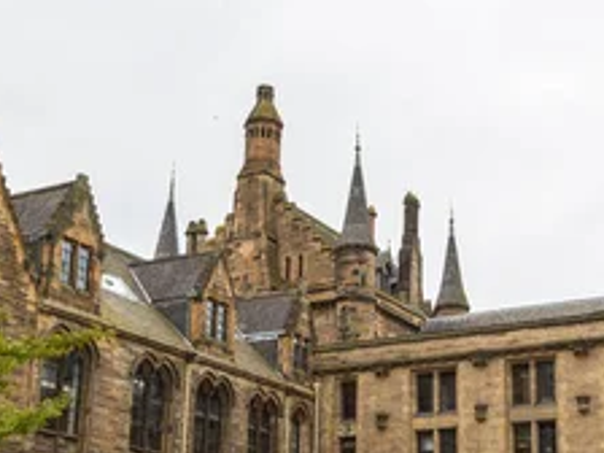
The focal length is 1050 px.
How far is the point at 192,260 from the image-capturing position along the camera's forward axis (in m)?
42.8

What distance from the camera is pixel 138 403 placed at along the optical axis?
36765 mm

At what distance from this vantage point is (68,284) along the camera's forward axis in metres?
34.7

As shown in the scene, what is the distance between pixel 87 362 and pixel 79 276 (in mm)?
2774

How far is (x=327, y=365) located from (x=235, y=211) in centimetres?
1399

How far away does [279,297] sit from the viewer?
48.6m

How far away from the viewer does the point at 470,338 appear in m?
44.7

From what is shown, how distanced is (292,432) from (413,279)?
55.1 ft

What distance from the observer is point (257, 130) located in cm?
5943

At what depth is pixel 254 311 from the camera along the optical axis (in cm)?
4901

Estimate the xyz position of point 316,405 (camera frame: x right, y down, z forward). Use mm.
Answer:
(663, 8031, 47052)

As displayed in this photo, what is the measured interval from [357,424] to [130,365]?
1361 centimetres

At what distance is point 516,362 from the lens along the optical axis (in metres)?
43.6

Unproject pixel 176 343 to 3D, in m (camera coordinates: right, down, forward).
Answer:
(-4.35, 4.22, 38.38)

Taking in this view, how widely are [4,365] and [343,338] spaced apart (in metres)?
37.6

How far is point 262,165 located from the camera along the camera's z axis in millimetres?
58611

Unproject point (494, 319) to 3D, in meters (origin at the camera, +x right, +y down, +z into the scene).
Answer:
(9.36, 4.51, 50.45)

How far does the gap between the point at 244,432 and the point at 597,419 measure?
46.1 ft
